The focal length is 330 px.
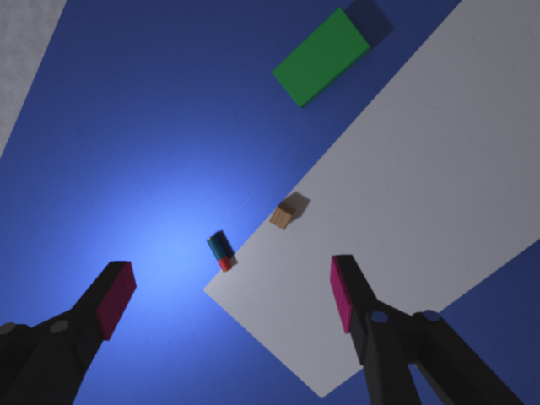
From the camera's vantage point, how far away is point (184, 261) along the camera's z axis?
1.577 ft

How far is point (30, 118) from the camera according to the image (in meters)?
0.487

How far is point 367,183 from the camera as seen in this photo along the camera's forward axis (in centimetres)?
38.5

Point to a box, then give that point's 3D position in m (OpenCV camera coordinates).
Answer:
[321, 58], at (0.053, -0.146, 0.337)

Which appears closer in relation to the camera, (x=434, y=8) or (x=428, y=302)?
(x=434, y=8)

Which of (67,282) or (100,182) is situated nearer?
(100,182)

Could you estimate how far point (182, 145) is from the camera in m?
0.435

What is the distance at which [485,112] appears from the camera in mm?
338

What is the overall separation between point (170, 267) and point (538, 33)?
19.89 inches

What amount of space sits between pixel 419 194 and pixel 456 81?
4.77 inches

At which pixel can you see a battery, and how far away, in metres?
(219, 253), 0.445 metres

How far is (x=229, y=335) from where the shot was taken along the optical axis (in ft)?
1.617

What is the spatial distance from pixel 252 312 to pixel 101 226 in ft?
0.857

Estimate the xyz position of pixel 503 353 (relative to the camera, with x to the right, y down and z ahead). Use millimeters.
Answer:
(277, 180, 396)

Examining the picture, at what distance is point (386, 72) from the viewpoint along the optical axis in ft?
1.159

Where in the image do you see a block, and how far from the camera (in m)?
[283,215], 0.394 m

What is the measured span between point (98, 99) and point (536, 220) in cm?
54.6

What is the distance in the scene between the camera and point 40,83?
46.7 cm

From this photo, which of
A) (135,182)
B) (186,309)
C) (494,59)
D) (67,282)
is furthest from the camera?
(67,282)

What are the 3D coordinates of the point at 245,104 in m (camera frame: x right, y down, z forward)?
(-0.029, -0.118, 0.400)
